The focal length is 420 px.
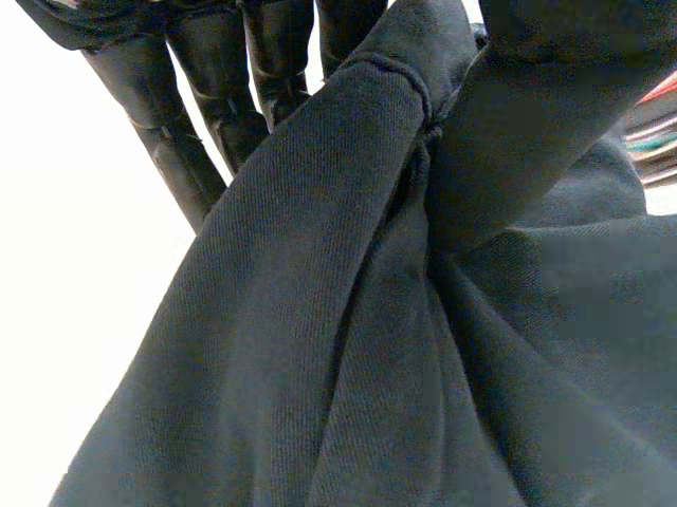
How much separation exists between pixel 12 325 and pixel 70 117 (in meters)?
0.252

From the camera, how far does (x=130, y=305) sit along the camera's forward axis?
1.692ft

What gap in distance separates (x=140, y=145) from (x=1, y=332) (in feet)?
0.877

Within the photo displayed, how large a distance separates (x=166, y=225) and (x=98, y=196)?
8.4 cm

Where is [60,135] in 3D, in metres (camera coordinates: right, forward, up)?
(-0.333, 0.492, 0.145)

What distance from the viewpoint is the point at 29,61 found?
0.481m

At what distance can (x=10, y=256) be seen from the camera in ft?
1.510

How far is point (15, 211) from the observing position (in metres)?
0.466

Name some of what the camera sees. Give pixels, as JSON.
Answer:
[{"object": "cloth", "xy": [401, 318]}]

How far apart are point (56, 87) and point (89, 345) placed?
0.313 meters

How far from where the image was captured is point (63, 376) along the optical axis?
1.564 ft

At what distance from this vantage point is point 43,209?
478mm

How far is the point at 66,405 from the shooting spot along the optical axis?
0.476 meters

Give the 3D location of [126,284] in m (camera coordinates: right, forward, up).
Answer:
(-0.265, 0.515, -0.034)

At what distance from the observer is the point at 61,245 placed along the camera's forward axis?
485 millimetres
